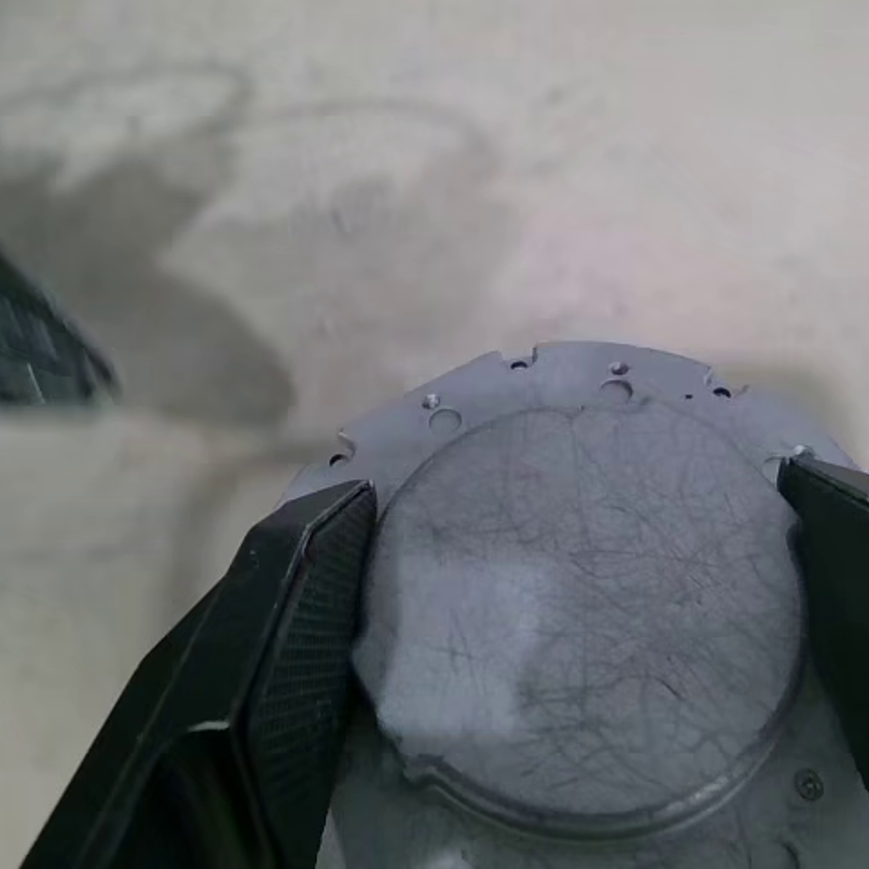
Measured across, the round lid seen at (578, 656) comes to 2.1 inches.
